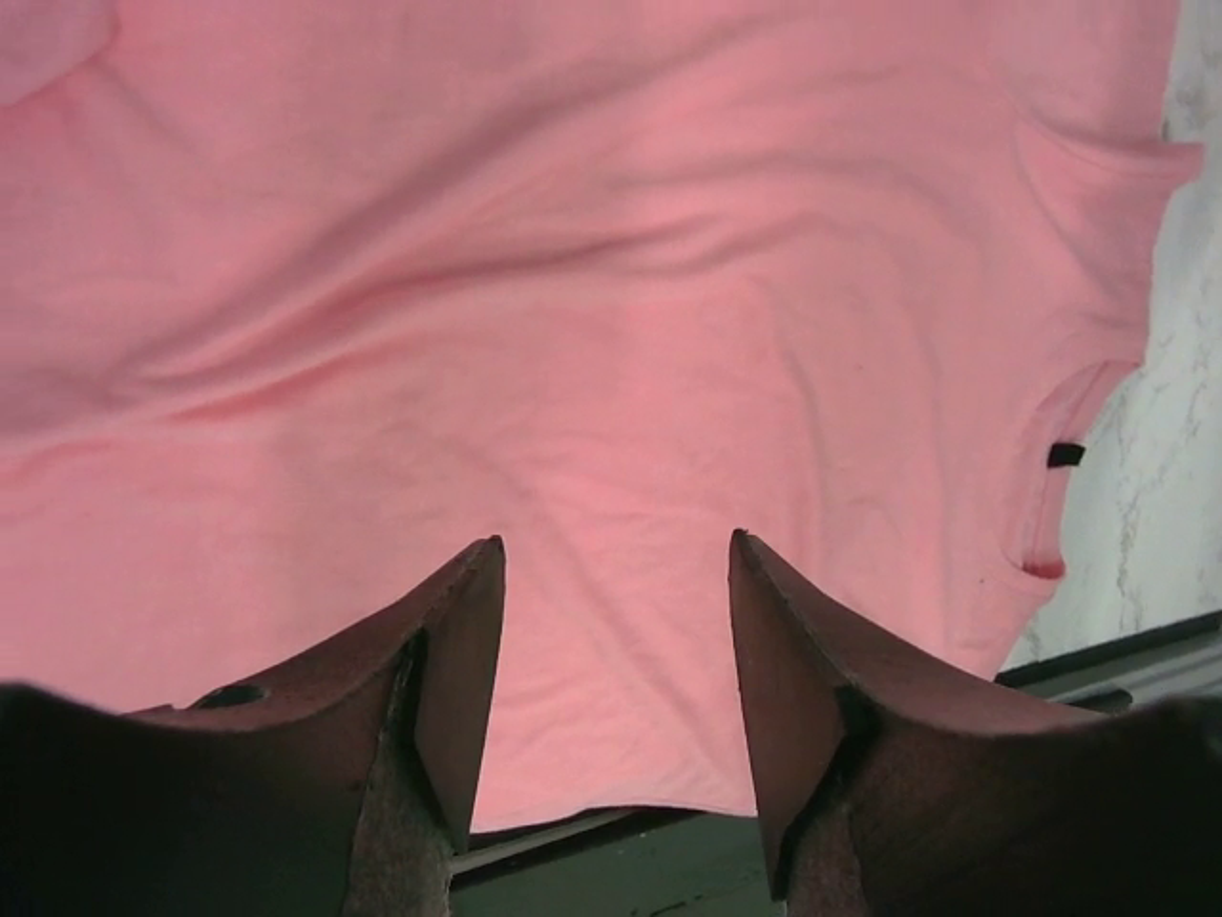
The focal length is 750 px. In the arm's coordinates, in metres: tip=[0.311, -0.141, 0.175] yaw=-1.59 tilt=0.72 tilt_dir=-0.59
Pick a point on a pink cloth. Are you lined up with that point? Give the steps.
Pink cloth: pixel (379, 285)
Going straight down, the gripper lands at: (439, 400)
Gap right in the image ≈ -0.020 m
Gap up in the image ≈ 0.045 m
Image right, in the arm's axes = (cos(yaw), sin(yaw)) = (cos(-1.59), sin(-1.59)) = (-0.019, -1.000)
Image up, in the arm's axes = (-sin(yaw), cos(yaw)) = (1.000, -0.019)
Move = gap right · image right + gap up · image up = -0.020 · (-0.019, -1.000) + 0.045 · (1.000, -0.019) = (0.045, 0.019) m
Target = tip + move = (0.311, -0.141) + (0.045, 0.019) = (0.356, -0.122) m
Length of the move = √(0.045² + 0.019²) = 0.049 m
Lined up (within 0.02 m)? 0.049 ≥ 0.02, so no
